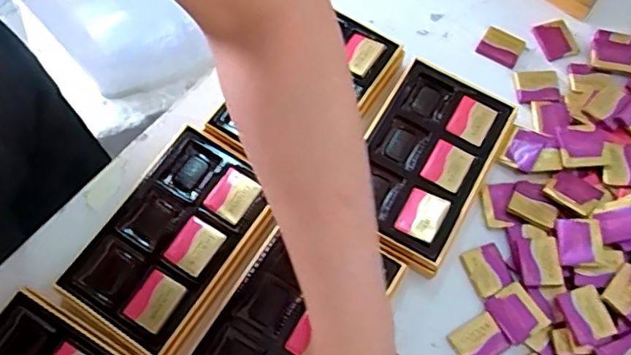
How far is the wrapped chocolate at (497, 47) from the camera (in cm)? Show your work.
Endpoints: (482, 37), (519, 56)
Physical span ≈ 4.0 cm
Span in pixels = √((519 − 482)² + (56 − 37)²) = 42 px
Focal length ≈ 580 px
Depth = focal length × physical span / span in pixels = 580 × 4.0 / 42 = 55.2 cm
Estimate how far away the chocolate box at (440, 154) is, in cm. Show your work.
Endpoints: (464, 80), (382, 244)
Physical span ≈ 15.5 cm
Span in pixels = √((464 − 382)² + (244 − 80)²) = 183 px
Depth = focal length × physical span / span in pixels = 580 × 15.5 / 183 = 49.1 cm
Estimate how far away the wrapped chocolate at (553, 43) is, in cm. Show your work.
Endpoints: (545, 22), (564, 57)
Physical span ≈ 3.8 cm
Span in pixels = √((564 − 545)² + (57 − 22)²) = 40 px
Depth = focal length × physical span / span in pixels = 580 × 3.8 / 40 = 55.1 cm
